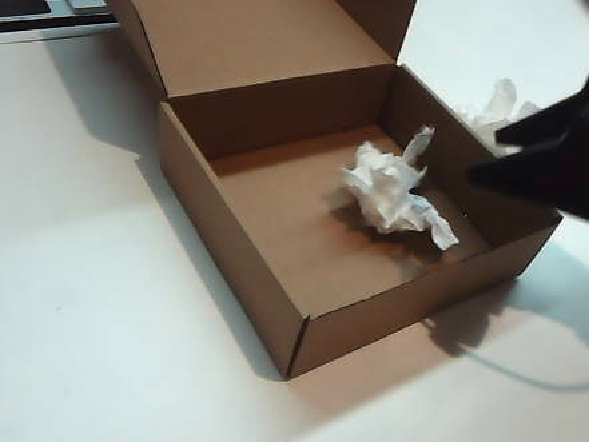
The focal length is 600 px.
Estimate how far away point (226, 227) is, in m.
0.35
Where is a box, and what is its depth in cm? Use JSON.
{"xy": [265, 19], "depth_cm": 48.9}
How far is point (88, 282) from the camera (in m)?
0.36
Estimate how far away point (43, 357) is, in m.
0.32
